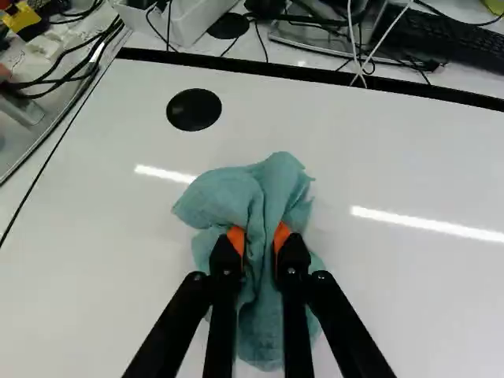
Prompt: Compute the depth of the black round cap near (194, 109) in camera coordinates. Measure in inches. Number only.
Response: 11.7

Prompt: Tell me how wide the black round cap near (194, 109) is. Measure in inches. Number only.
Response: 3.4

